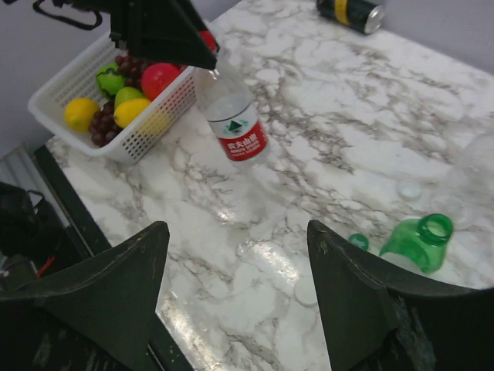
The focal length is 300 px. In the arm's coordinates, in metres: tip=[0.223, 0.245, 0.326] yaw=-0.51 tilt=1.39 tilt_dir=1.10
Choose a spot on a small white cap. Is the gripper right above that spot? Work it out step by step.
Small white cap: at (304, 290)
Spot straight below the gripper: (285, 313)
Error right in the picture ≈ 0.029 m
Error up in the picture ≈ 0.028 m
Picture right, in the arm's axes = (cos(yaw), sin(yaw)) = (cos(-0.51), sin(-0.51)) = (0.873, -0.488)
Picture up, in the arm's axes = (-sin(yaw), cos(yaw)) = (0.488, 0.873)
Move = error right × picture right + error up × picture up = 0.029 × (0.873, -0.488) + 0.028 × (0.488, 0.873) = (0.039, 0.010) m
Goal = tip + move = (0.223, 0.245) + (0.039, 0.010) = (0.262, 0.255) m
Distance to move = √(0.039² + 0.010²) = 0.040 m
Lined up (within 0.02 m)? 0.040 ≥ 0.02, so no
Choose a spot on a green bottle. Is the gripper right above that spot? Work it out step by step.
Green bottle: at (421, 239)
Spot straight below the gripper: (285, 313)
Error right in the picture ≈ 0.150 m
Error up in the picture ≈ 0.046 m
Picture right, in the arm's axes = (cos(yaw), sin(yaw)) = (cos(-0.51), sin(-0.51)) = (0.873, -0.488)
Picture up, in the arm's axes = (-sin(yaw), cos(yaw)) = (0.488, 0.873)
Move = error right × picture right + error up × picture up = 0.150 × (0.873, -0.488) + 0.046 × (0.488, 0.873) = (0.153, -0.033) m
Goal = tip + move = (0.223, 0.245) + (0.153, -0.033) = (0.376, 0.212) m
Distance to move = √(0.153² + (-0.033)²) = 0.157 m
Lined up (within 0.02 m)? 0.157 ≥ 0.02, so no
